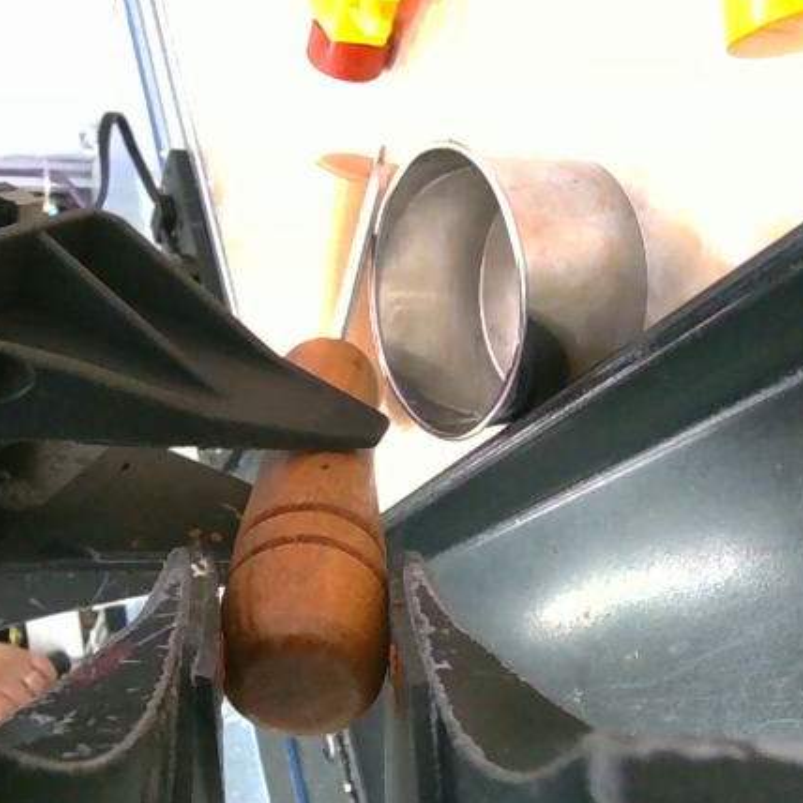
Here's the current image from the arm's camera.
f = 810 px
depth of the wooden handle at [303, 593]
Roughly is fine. Approximately 12 centimetres.
